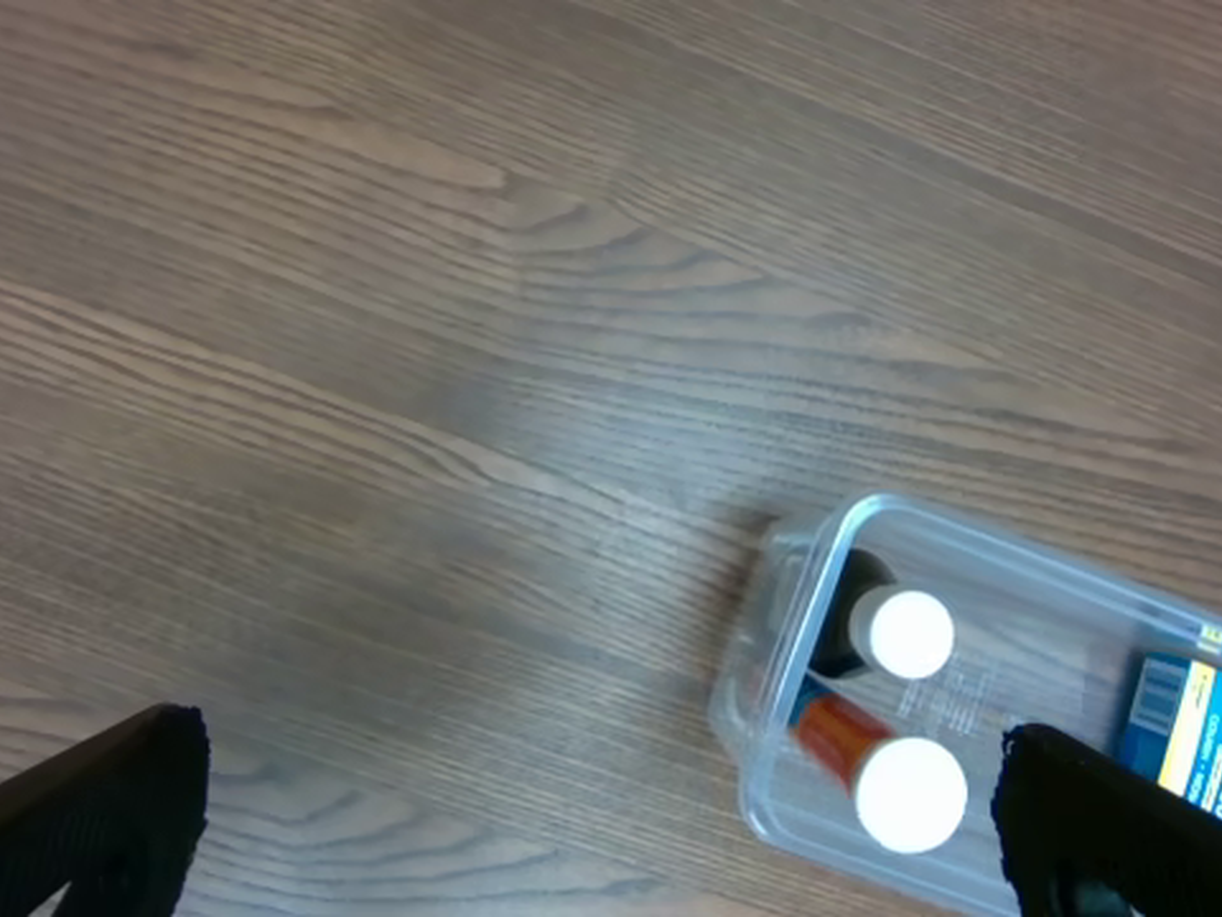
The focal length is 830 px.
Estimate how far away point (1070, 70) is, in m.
0.420
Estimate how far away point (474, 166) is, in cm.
37.7
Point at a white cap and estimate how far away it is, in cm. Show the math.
Position in the image: (910, 780)
Edges: (910, 739), (910, 854)
Span in the image = 854 - 739 = 115 px
True span ≈ 3.5 cm
Depth = focal length × true span / span in the image = 830 × 3.5 / 115 = 25.3 cm
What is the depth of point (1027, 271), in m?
0.413
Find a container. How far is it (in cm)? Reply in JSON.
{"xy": [1057, 625], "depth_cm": 40.9}
